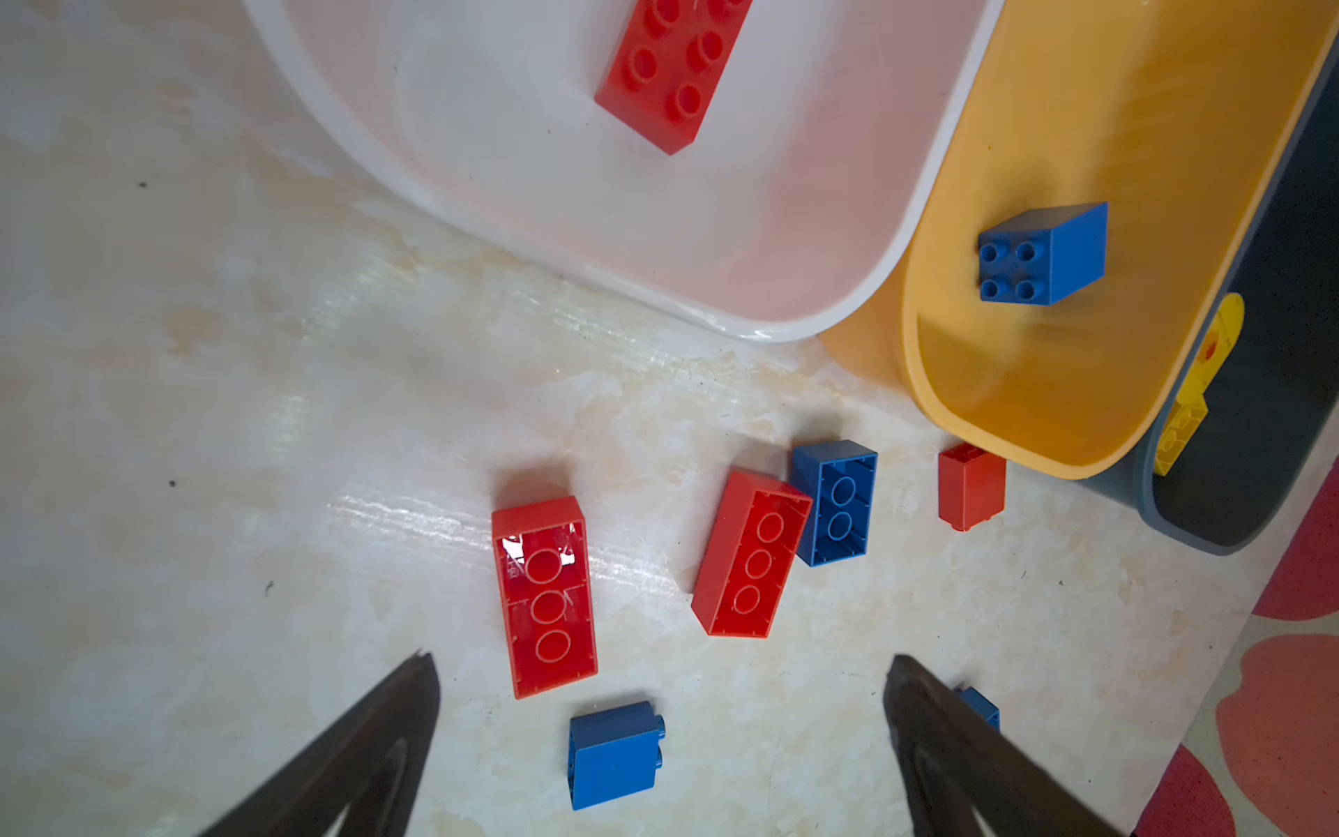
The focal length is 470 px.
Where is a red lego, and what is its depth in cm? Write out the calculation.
Position in the image: (671, 56)
Edge pixels: (623, 39), (718, 80)
Apparent span = √((718 - 623)² + (80 - 39)²) = 103 px
Actual span ≈ 3.1 cm
Depth = focal length · actual span / apparent span = 470 · 3.1 / 103 = 14.1 cm
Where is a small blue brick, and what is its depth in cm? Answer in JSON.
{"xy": [834, 466], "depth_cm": 21.9}
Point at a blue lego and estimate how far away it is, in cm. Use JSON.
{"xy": [1043, 254], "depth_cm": 20.3}
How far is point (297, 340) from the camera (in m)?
0.146
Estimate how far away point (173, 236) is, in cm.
13.0
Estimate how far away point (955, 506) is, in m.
0.257
